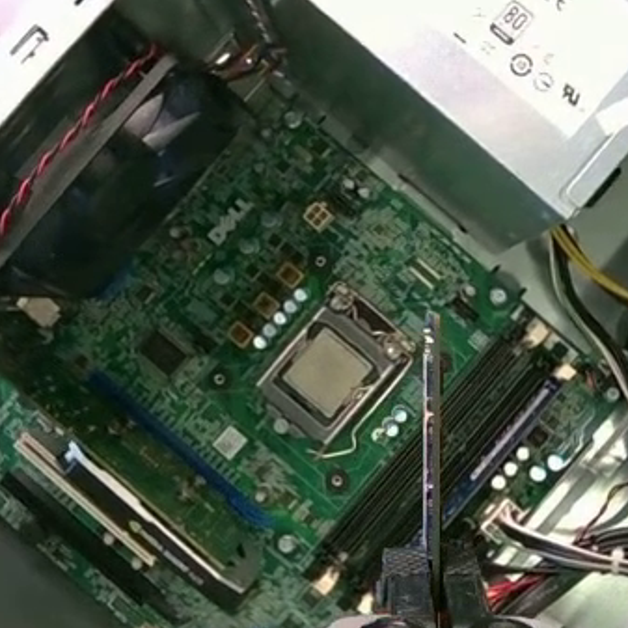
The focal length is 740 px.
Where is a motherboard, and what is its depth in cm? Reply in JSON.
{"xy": [198, 440], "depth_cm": 35.5}
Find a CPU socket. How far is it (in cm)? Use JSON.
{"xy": [347, 358], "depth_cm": 35.1}
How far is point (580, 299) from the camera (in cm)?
36.2
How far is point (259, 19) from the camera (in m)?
0.288
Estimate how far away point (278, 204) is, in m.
0.359
